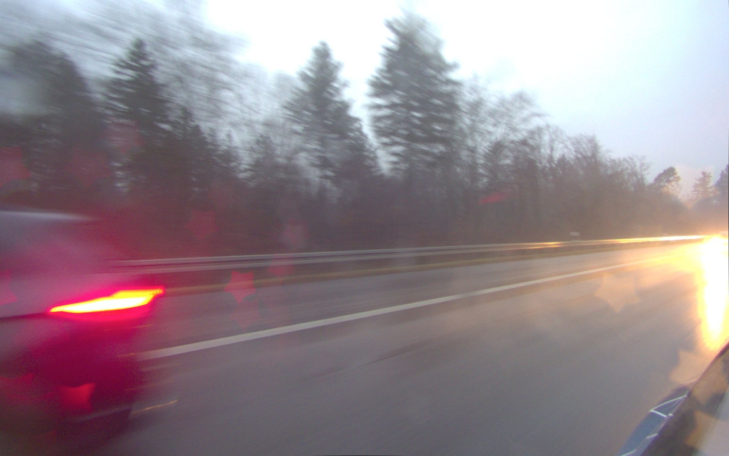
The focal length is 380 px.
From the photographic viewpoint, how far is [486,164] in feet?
151

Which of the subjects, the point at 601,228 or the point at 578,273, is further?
the point at 601,228

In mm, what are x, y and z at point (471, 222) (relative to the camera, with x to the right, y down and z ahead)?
(15080, -90, 51107)

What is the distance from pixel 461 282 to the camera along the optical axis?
10.1 m

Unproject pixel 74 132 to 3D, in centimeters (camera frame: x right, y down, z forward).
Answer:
(-1786, -548, 2360)

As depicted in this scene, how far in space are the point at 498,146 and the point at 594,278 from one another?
1227 inches

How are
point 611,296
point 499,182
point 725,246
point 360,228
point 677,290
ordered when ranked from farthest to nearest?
point 499,182, point 725,246, point 360,228, point 677,290, point 611,296

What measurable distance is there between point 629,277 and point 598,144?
199 ft

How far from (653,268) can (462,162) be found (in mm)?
33489

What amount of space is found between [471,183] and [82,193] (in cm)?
5133

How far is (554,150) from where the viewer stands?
7176cm

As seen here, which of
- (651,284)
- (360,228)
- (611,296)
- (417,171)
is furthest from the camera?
(417,171)

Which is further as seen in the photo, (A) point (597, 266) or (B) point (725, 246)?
(B) point (725, 246)

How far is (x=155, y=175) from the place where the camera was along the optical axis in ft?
96.4

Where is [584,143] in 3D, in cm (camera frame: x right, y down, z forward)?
(3969, -1351, 6646)

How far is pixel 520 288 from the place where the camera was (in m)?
9.18

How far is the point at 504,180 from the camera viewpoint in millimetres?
45938

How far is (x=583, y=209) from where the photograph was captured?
1722 inches

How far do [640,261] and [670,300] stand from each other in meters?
11.2

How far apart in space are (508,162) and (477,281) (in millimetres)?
34120

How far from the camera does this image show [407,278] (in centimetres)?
1090

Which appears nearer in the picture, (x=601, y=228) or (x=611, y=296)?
(x=611, y=296)

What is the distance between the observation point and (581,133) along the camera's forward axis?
227 feet
